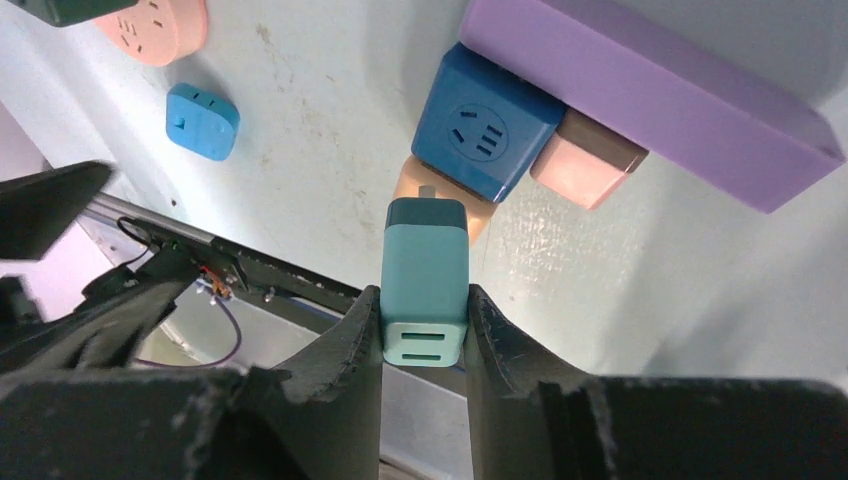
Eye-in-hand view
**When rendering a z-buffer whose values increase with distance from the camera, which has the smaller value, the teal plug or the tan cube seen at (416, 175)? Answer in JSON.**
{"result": "the teal plug"}

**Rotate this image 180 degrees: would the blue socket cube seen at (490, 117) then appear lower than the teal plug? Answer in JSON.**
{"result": "yes"}

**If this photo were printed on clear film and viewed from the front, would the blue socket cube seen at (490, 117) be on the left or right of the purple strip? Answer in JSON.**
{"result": "left"}

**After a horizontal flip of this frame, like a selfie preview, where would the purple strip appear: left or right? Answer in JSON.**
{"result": "left"}

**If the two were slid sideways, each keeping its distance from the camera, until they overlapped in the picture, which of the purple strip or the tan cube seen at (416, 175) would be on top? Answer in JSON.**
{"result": "the purple strip"}

